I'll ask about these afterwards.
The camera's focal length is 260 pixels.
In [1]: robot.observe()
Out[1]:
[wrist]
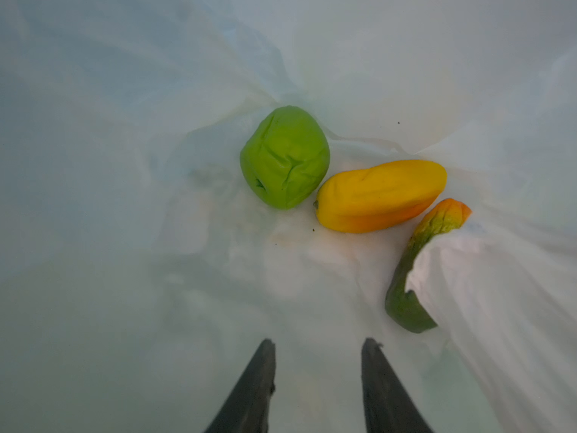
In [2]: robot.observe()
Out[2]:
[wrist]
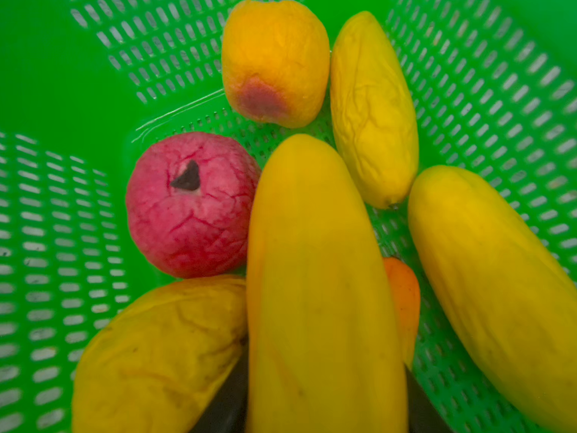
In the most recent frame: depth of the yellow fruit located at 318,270 around 7.2 centimeters
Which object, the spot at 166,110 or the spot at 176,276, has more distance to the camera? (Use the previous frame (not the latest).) the spot at 166,110
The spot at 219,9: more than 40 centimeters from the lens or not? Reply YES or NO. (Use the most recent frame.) NO
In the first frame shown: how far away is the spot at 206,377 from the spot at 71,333 around 9.0 centimeters
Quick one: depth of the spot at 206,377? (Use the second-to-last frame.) around 17.2 centimeters
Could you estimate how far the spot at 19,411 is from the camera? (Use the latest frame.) around 10.0 centimeters
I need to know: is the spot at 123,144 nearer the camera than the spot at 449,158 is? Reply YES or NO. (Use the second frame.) NO
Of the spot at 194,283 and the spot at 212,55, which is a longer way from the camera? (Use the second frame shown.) the spot at 212,55
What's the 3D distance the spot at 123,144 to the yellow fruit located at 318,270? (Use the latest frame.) around 18.4 centimeters
